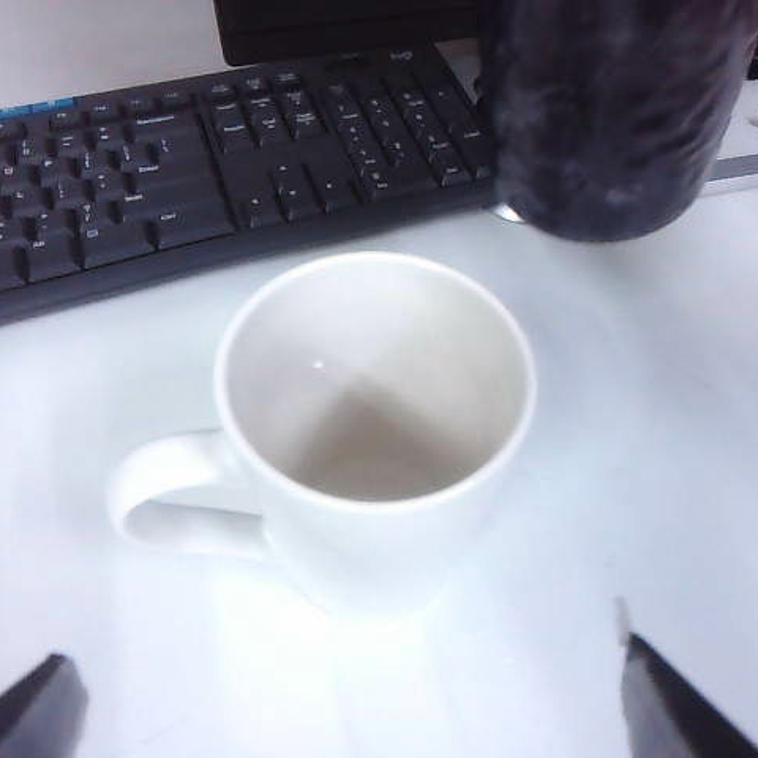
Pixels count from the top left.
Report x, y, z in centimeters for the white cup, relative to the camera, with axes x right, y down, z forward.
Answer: [-1.4, -0.1, 25.3]
